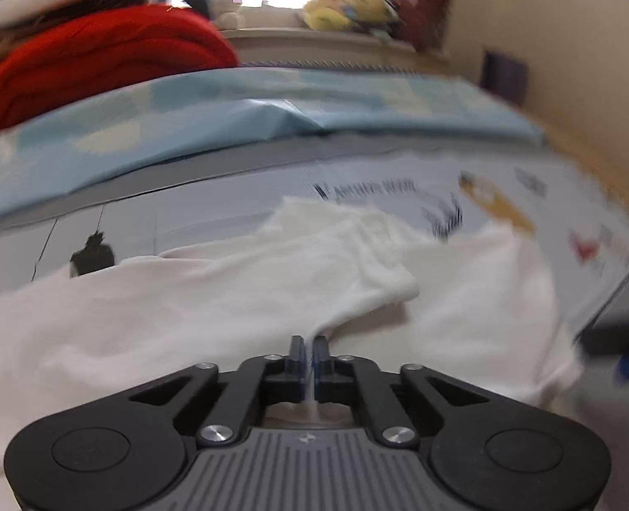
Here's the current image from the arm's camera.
the spot at (x=355, y=93) depth estimate: 53.2 centimetres
the spot at (x=177, y=188) depth (from camera): 29.0 centimetres
which farther the spot at (x=264, y=46) vs the spot at (x=309, y=196): The spot at (x=264, y=46)
the spot at (x=370, y=456) z distance from camera: 5.2 centimetres
depth to the spot at (x=118, y=380): 11.6 centimetres
the spot at (x=347, y=259) depth from viewpoint: 17.8 centimetres
d(the spot at (x=355, y=93), the spot at (x=347, y=259)): 47.8 centimetres
distance between the spot at (x=264, y=46) and the spot at (x=118, y=380): 108.0 centimetres
